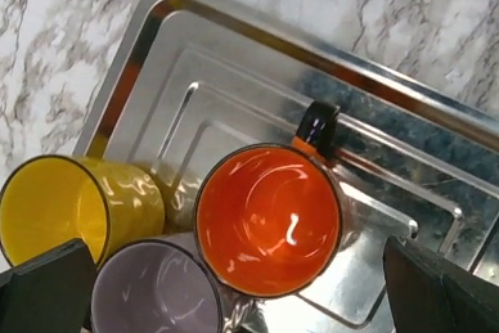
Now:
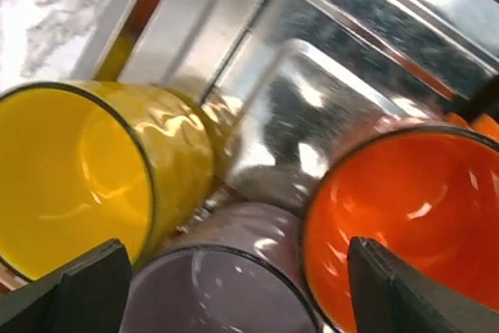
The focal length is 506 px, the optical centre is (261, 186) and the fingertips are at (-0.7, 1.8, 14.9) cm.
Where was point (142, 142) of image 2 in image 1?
[103, 188]
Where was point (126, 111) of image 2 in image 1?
[98, 171]
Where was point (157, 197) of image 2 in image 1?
[110, 220]
